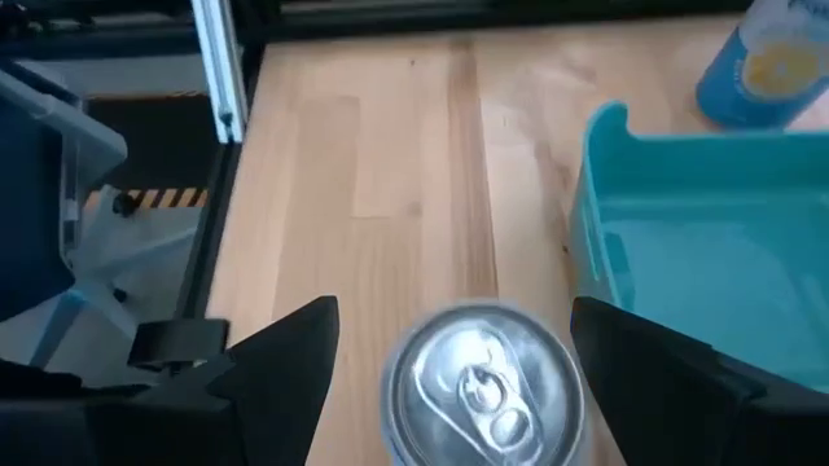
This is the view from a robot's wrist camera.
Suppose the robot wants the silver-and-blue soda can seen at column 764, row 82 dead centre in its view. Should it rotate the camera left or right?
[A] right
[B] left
[A]
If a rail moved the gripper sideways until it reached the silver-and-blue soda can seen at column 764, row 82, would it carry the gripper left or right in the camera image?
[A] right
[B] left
[A]
